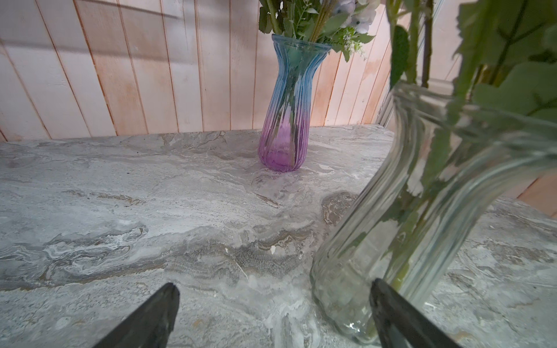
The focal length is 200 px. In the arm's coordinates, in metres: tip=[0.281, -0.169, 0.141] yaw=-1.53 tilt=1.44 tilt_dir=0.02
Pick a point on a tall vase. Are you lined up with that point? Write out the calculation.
Tall vase: at (285, 120)
Where the gripper would land if lowered vertically: below the picture
Gap right in the picture ≈ 0.026 m
Gap up in the picture ≈ 0.305 m
Picture right, in the arm's axes = (cos(yaw), sin(yaw)) = (cos(-1.53), sin(-1.53)) = (0.041, -0.999)
Picture up, in the arm's axes = (-sin(yaw), cos(yaw)) = (0.999, 0.041)
Move = gap right * picture right + gap up * picture up = 0.026 * (0.041, -0.999) + 0.305 * (0.999, 0.041) = (0.306, -0.013) m
New position = tip + move = (0.281, -0.169) + (0.306, -0.013) = (0.587, -0.182) m
Distance to move = sqrt(0.306^2 + (-0.013)^2) = 0.306 m
Lined up (within 0.02 m)? 0.306 >= 0.02, so no
